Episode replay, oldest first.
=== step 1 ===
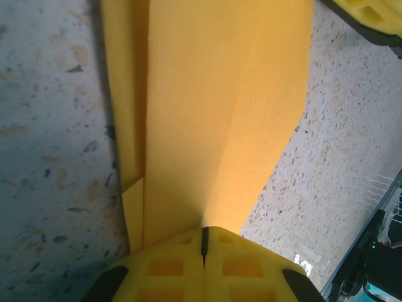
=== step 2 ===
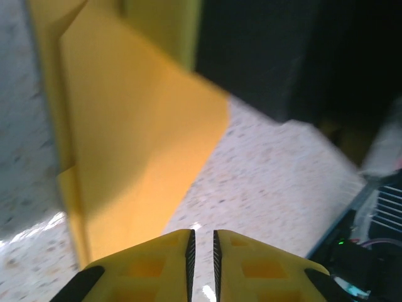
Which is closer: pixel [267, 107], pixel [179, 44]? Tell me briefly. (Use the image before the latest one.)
I'd say pixel [179, 44].
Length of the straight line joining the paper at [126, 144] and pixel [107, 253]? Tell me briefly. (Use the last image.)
The distance is about 0.055 m.
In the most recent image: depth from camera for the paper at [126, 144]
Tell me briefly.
Maybe 0.110 m.
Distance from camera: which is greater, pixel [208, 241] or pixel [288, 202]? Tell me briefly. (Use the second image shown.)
Pixel [288, 202] is farther.
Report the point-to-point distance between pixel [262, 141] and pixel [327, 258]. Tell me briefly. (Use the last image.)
The distance is about 0.310 m.
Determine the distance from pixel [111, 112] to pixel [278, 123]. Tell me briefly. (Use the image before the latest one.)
About 0.077 m, straight-line.
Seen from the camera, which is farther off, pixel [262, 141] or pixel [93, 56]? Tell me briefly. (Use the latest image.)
Pixel [262, 141] lies farther out.
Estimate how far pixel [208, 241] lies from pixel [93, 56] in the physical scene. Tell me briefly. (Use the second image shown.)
I get 0.138 m.
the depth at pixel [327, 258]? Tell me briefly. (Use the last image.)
I'd estimate 0.386 m.
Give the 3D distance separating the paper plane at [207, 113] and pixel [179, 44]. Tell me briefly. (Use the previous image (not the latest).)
It's about 0.023 m.
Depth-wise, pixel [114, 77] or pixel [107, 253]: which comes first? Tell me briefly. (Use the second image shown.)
Pixel [114, 77] is closer.
